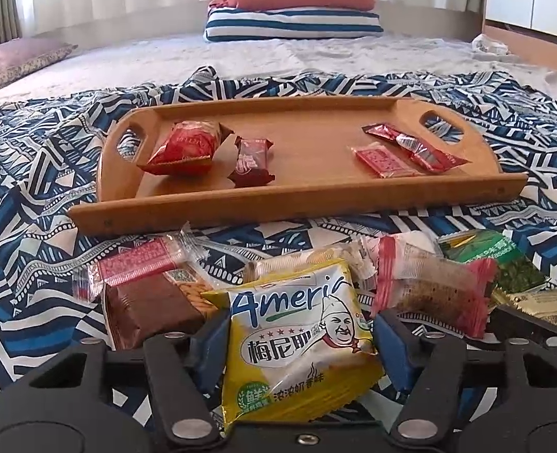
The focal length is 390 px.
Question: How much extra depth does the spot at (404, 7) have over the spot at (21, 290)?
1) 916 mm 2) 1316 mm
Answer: 2) 1316 mm

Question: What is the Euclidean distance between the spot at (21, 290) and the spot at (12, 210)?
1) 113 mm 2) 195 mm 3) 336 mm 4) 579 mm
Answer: 1) 113 mm

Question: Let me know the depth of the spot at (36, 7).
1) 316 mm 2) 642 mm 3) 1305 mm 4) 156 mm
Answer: 3) 1305 mm

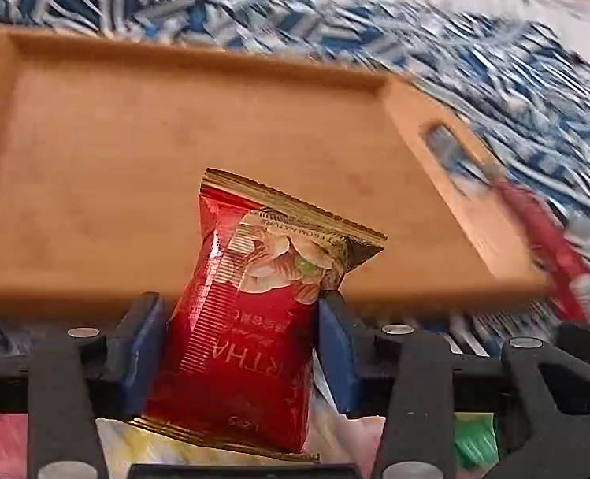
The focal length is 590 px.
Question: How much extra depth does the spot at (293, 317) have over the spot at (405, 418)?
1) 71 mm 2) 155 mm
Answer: 1) 71 mm

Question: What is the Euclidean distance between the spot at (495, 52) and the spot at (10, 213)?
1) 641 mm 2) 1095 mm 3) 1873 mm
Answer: 1) 641 mm

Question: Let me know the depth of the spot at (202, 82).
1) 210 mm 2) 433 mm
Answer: 2) 433 mm

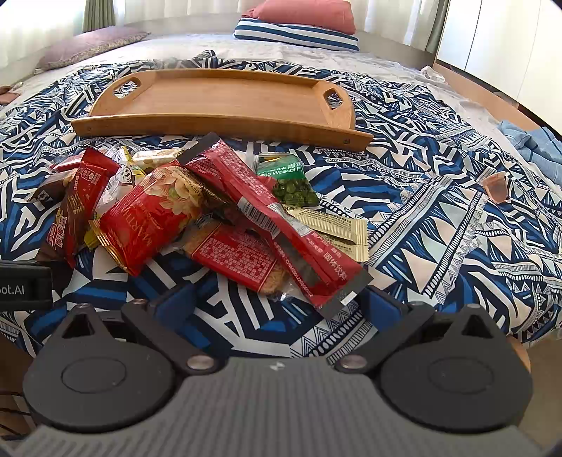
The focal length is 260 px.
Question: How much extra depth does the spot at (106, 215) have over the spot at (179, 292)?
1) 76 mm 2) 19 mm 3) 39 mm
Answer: 3) 39 mm

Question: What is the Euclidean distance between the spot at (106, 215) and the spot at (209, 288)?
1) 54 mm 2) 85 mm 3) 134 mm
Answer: 2) 85 mm

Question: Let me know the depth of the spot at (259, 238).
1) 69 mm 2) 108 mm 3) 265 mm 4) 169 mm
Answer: 4) 169 mm

